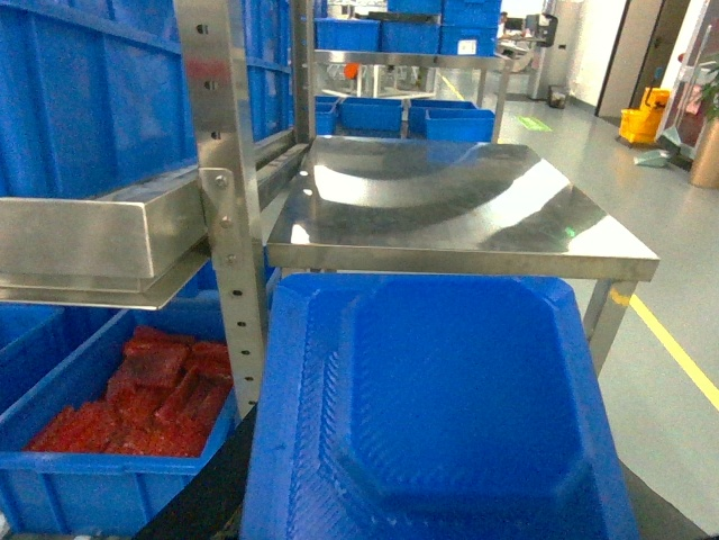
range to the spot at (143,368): 94.1 cm
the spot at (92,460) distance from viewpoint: 62.8 cm
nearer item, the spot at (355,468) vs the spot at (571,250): the spot at (355,468)
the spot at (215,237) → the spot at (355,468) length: 49.7 cm
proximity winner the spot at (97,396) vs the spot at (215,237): the spot at (215,237)
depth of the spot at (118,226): 38.6 cm
